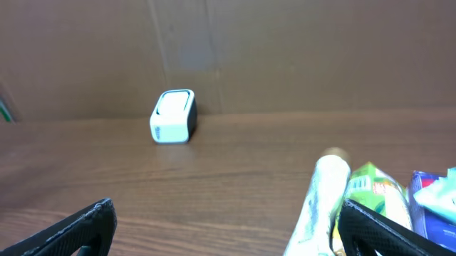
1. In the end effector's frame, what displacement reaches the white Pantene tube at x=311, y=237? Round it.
8 centimetres to the right, 12 centimetres down and 9 centimetres forward in the gripper frame.
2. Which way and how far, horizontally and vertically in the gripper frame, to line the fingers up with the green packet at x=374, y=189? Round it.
Aligning the claw with the green packet at x=374, y=189 in the gripper's own frame takes 17 centimetres to the right and 10 centimetres down.
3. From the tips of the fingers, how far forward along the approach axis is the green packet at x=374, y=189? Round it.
14 centimetres from the fingertips.
